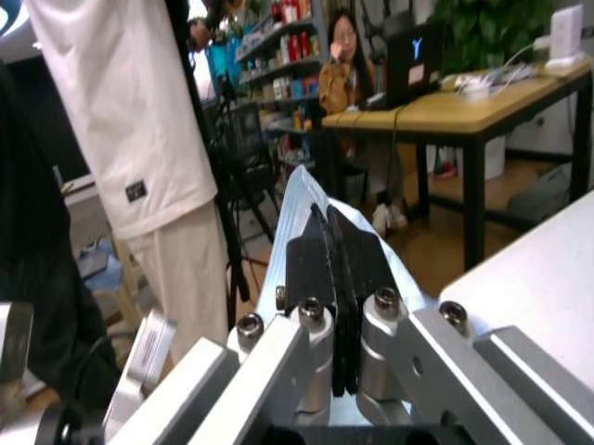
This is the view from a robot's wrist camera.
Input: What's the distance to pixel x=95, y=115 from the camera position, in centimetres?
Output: Pixel x=95, y=115 sits about 64.5 centimetres away.
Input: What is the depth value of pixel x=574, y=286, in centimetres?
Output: Approximately 30.2 centimetres.
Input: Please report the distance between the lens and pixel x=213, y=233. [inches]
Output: Roughly 31.1 inches from the viewpoint.
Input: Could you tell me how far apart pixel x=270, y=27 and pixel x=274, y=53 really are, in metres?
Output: I get 0.250 metres.
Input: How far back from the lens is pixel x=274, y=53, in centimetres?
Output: The depth is 304.2 centimetres.
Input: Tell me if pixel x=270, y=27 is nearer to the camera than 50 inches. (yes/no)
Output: no
